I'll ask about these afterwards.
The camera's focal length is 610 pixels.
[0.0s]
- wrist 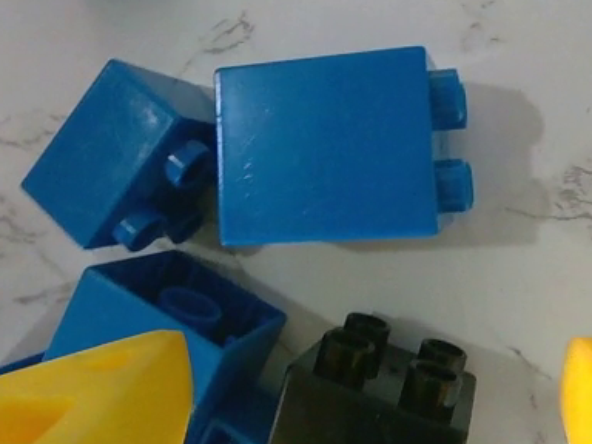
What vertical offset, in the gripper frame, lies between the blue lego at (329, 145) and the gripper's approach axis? up 2.7 cm
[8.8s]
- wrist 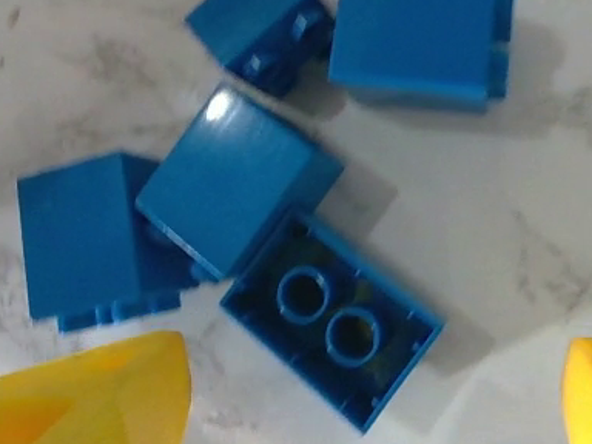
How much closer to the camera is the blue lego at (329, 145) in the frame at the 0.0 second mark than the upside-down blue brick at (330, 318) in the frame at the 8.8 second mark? 5.2 cm
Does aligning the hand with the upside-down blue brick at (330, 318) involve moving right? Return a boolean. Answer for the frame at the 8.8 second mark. false
